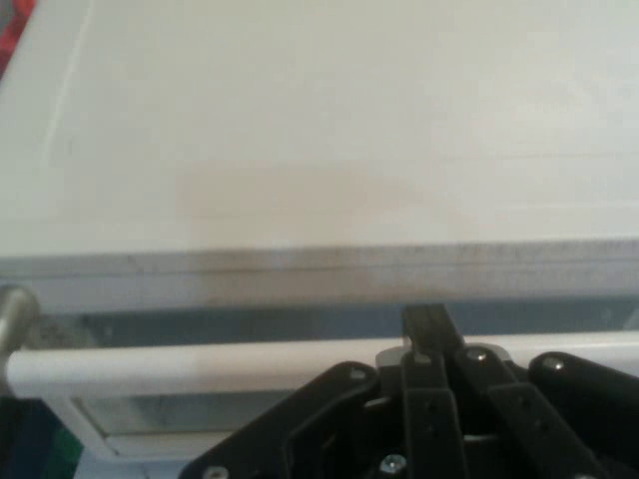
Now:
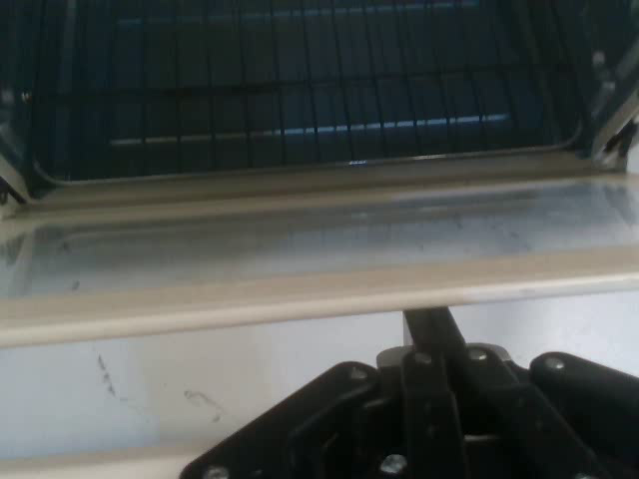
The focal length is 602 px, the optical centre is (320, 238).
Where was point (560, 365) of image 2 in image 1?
on the gripper
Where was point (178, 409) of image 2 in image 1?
out of view
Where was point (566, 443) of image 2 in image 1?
on the gripper
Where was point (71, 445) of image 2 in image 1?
out of view
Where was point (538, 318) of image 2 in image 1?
out of view
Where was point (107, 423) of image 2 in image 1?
out of view
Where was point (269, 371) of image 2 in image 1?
out of view
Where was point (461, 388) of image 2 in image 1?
on the gripper
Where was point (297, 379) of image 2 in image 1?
out of view
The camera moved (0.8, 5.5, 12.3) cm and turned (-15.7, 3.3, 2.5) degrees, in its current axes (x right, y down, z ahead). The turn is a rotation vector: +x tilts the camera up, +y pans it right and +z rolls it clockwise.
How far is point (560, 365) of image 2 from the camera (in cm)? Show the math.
In image 1: it moves with the camera, so can't triangulate
Depth by eye ≈ 13.4 cm
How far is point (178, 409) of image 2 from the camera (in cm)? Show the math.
In image 1: out of view, so can't triangulate
Depth by eye ≈ 37.0 cm
